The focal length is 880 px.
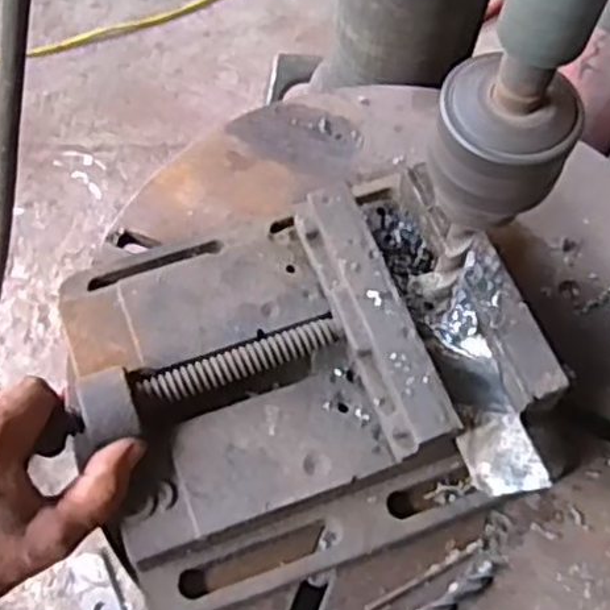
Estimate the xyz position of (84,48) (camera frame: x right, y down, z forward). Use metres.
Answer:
(-0.289, -0.338, 1.135)

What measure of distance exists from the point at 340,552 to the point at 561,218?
0.846 ft

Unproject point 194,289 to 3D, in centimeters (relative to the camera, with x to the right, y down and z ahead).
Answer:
(-6.2, -0.9, 48.9)

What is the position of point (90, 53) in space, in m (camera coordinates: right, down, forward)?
(-0.282, -0.330, 1.133)

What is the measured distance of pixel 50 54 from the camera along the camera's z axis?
3.680ft

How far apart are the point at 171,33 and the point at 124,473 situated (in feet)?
2.843

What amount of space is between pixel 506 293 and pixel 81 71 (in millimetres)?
815

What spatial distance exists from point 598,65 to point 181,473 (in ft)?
2.221

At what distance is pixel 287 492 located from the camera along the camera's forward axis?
0.444m

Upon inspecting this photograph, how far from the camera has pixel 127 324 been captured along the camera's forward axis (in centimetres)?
47.8

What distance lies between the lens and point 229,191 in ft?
1.860

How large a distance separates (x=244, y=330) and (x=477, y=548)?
17.0 cm

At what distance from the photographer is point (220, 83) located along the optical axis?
1130mm

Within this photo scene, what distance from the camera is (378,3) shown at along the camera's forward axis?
0.562 metres

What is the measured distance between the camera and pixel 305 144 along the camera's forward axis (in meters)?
0.586

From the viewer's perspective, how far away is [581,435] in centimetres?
50.0

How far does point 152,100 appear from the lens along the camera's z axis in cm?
110.4

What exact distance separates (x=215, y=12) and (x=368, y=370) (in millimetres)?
863
